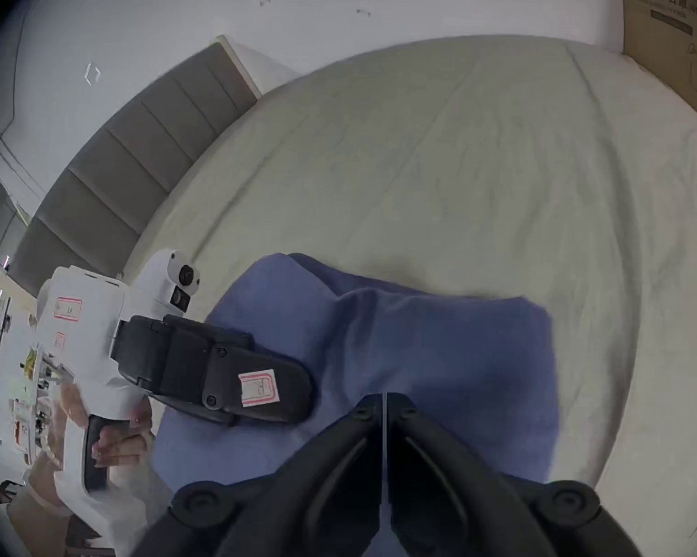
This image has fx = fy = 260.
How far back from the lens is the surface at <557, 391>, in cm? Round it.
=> 10 centimeters
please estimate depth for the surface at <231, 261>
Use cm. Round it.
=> 29 centimeters
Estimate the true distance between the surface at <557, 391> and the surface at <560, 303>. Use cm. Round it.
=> 6 centimeters
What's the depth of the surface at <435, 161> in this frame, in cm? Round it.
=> 23 centimeters
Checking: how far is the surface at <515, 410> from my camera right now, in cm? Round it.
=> 9 centimeters
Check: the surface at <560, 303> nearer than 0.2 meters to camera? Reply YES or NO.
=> YES
